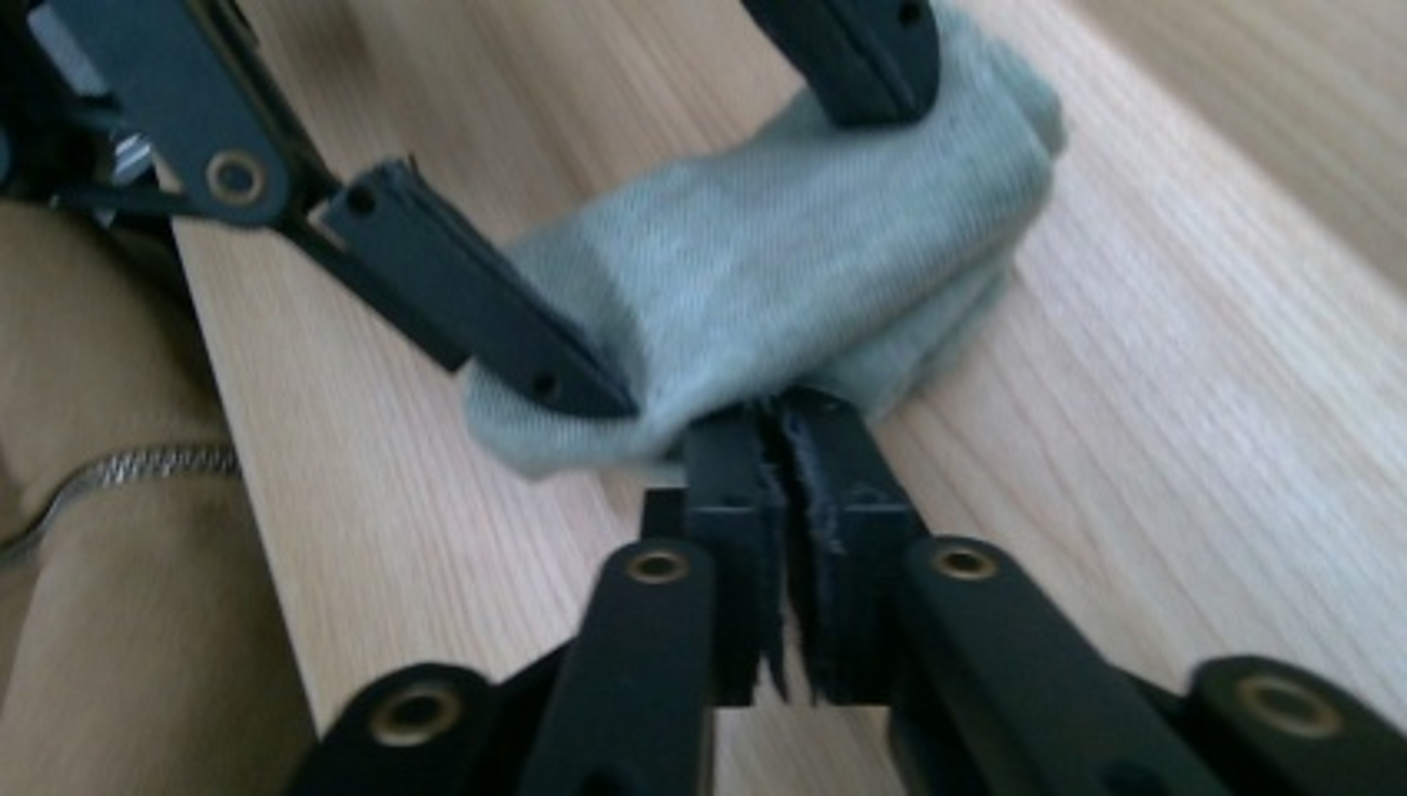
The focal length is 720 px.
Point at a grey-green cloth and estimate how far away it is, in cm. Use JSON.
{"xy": [794, 260], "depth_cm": 7.9}
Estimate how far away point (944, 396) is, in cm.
11.1
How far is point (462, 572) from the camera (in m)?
0.12
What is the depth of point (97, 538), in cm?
15.0
